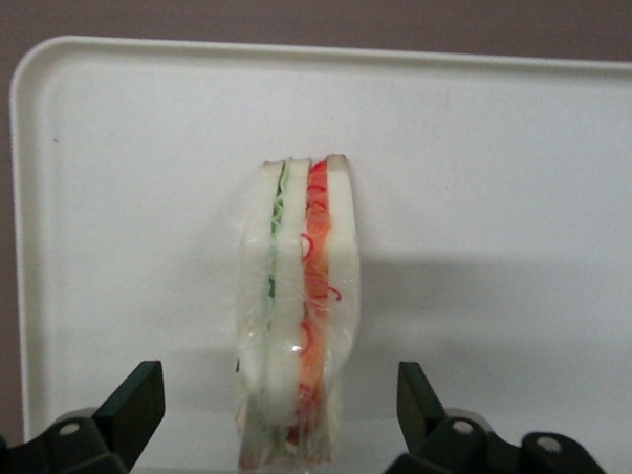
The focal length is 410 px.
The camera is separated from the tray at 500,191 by 22.6 cm.
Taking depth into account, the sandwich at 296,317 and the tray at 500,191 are 14.1 cm apart.
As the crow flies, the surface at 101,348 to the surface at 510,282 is 24.1 cm.
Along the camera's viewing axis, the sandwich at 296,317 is 15.9 cm out.
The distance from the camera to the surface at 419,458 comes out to 8.8 cm.
